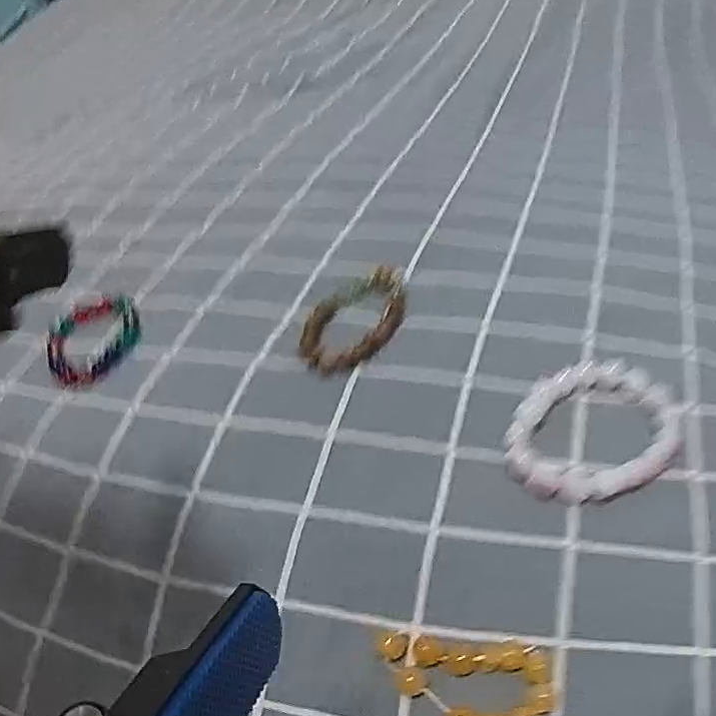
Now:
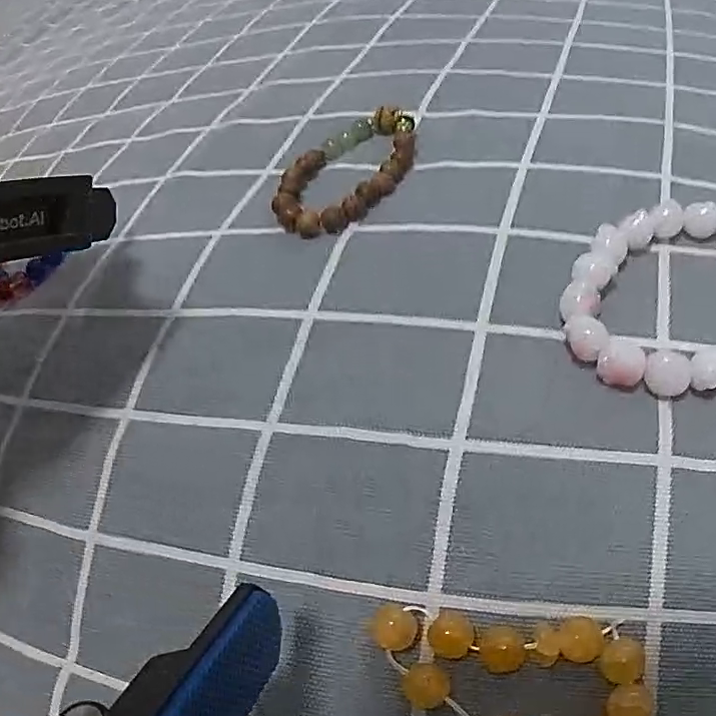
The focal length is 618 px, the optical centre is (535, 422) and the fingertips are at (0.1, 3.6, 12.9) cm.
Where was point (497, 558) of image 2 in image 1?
[458, 602]
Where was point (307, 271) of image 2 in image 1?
[327, 403]
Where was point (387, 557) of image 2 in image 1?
[385, 599]
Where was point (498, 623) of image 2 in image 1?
[458, 643]
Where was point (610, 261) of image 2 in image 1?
[541, 407]
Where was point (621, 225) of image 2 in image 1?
[552, 378]
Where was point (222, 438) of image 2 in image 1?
[269, 516]
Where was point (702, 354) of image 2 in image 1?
[601, 473]
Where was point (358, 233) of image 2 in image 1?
[362, 377]
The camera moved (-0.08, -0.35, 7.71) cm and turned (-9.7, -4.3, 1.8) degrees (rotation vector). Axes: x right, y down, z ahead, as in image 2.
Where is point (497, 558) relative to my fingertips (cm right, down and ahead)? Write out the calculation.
Same point in image 1: (458, 602)
Lens distortion: too large to triangulate
Estimated depth ≈ 13.6 cm
Right of the camera = (x − centre x) × depth ÷ focal length = (497 − 535) × 13.6 ÷ 618 = -0.8 cm
Down from the camera = (y − centre y) × depth ÷ focal length = (558 − 422) × 13.6 ÷ 618 = 3.0 cm
From the fingertips = (right, down, depth) − fingertips = (-0.8, 3.0, 13.6) − (0.1, 3.6, 12.9) = (-0.9, -0.6, 0.7) cm
Would closing now pinch that exact spot? maybe
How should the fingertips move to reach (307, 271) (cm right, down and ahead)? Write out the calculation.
Same point in image 1: (327, 403)
Lens distortion: significant, but it mostly cancels in the depth
Corrected for the turn = (327, 403) rotated by (9.7, 4.3, -1.8) degrees = (372, 304)
Parallax in x = 372 − 307 = 65 px
Pixels from centre = 372 − 535 = -163 px
Depth = (focal length × move right − pixels from centre × move ahead) ÷ parallax = (618 × (-0.08) − (-163) × 7.71) ÷ 65 = (-49.44 − (-1256.73)) ÷ 65 = 1207.29 ÷ 65 = 18.6 cm
Right of the camera ≈ -7.4 cm
Down from the camera ≈ -4.9 cm
From the fingertips = (right, down, depth) − fingertips = (-7.4, -4.9, 18.6) − (0.1, 3.6, 12.9) = (-7.5, -8.5, 5.7) cm
Would closing now pinch that exact spot? no
